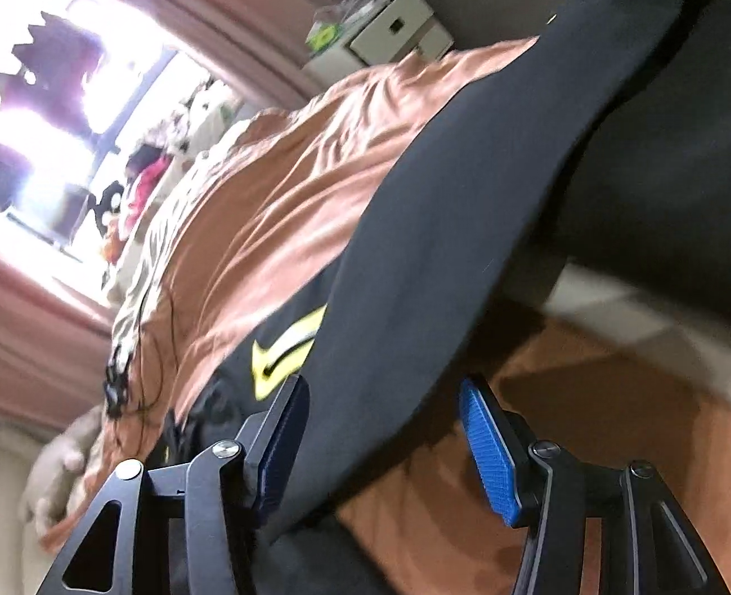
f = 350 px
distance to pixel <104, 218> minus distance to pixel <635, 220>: 146.0 cm
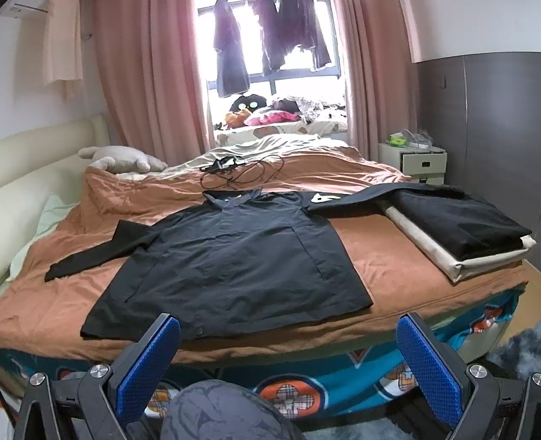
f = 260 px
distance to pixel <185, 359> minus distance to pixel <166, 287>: -10.5 cm
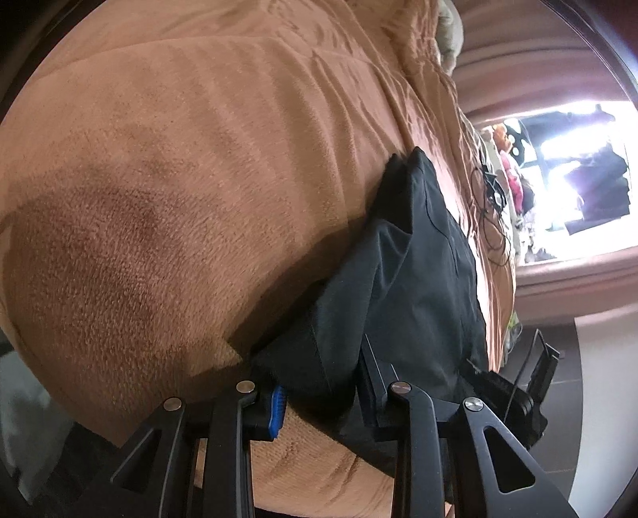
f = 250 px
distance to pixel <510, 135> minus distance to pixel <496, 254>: 59.1 cm
